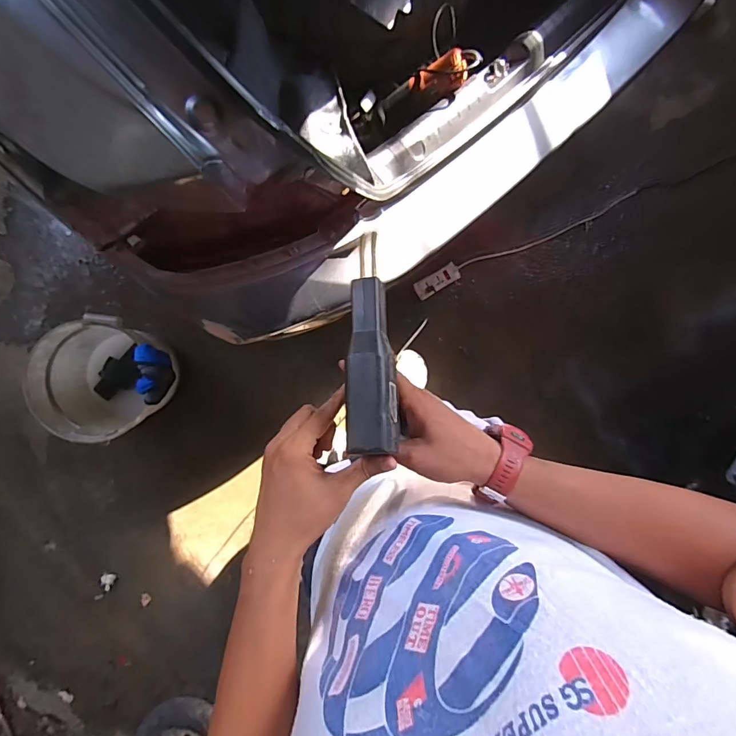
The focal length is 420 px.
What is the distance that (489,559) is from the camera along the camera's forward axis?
0.32 meters

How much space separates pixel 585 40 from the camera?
800 mm

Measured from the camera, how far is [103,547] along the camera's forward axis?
139.9 cm

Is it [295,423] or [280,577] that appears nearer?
[280,577]

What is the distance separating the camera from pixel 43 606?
1.41 m

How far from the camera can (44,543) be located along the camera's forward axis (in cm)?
140.4

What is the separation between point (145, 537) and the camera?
143.1 cm

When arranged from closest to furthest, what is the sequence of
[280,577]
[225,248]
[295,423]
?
[280,577] → [295,423] → [225,248]

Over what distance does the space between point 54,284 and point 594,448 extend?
6.179 feet

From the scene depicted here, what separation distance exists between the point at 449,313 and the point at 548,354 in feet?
1.28

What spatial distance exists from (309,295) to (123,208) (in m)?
0.30

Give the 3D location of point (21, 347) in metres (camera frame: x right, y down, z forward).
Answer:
(-1.115, -0.072, 1.375)

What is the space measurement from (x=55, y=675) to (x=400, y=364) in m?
1.49

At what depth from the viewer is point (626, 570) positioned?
37.4 centimetres

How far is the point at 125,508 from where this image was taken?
1420mm

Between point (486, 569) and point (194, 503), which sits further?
point (194, 503)

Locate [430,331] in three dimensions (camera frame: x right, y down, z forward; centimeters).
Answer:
(21.8, -13.2, 146.1)

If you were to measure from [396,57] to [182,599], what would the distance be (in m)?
1.64

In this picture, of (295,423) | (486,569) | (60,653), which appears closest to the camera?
(486,569)

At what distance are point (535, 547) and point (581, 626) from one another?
94 millimetres

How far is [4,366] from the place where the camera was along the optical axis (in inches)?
53.58

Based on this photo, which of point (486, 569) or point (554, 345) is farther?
point (554, 345)

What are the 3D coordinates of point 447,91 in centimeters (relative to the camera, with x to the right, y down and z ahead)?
(15.0, -52.3, 77.4)
